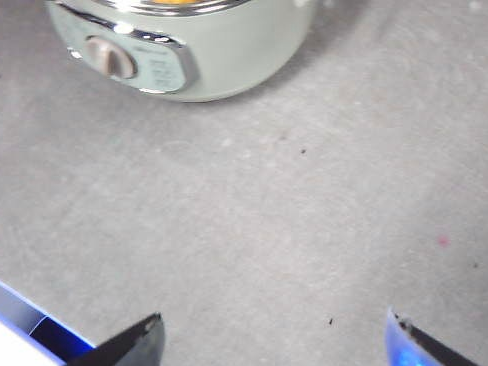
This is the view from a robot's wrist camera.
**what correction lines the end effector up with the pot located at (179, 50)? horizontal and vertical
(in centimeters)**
Left by 7.8cm, up by 8.1cm

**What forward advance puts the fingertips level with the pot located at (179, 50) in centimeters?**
26.3cm

